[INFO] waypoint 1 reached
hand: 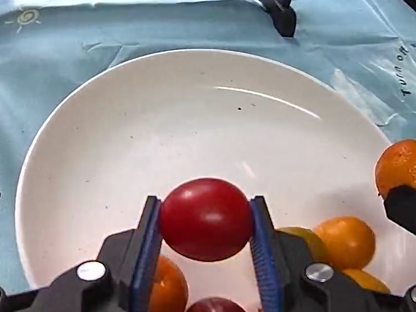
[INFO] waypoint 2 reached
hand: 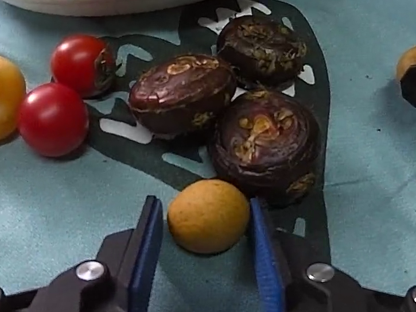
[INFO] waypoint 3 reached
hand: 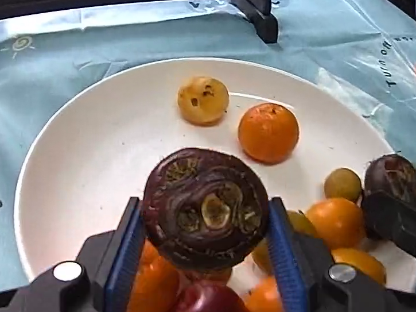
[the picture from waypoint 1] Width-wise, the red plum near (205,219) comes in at 2.9 cm.
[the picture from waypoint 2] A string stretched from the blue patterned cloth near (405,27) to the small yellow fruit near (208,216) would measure 18.8 cm.
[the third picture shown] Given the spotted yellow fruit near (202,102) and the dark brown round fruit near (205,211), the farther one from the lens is the spotted yellow fruit.
